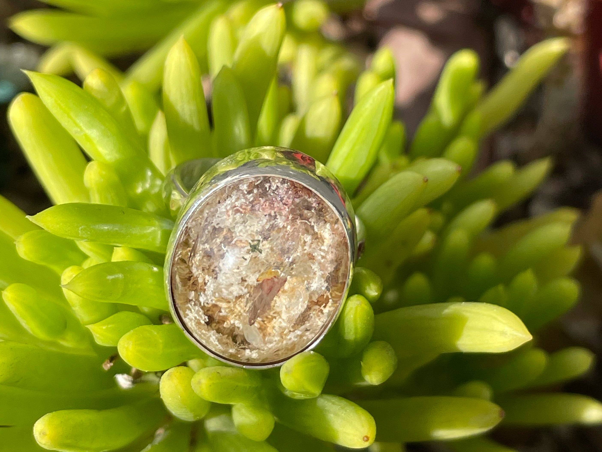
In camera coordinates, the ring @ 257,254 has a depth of 8.7 cm.
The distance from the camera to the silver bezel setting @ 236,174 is 8.7 cm.
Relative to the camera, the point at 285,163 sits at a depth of 8.9 cm.
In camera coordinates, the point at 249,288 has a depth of 8.8 cm.
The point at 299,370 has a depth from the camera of 8.5 cm.
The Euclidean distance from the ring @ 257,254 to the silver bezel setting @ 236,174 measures 0.8 cm.
